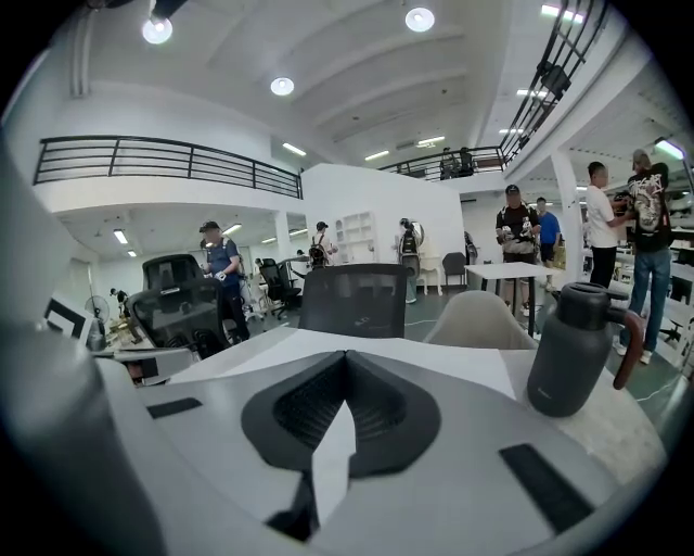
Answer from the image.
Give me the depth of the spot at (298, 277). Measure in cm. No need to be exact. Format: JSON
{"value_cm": 335}
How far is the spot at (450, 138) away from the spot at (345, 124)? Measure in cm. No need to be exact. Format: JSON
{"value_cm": 349}
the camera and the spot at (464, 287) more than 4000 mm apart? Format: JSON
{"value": false}
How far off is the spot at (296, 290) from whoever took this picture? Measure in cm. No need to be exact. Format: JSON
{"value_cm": 316}
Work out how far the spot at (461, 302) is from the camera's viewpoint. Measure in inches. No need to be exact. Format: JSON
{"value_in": 25}
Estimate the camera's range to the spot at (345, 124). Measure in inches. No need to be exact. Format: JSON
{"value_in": 172}
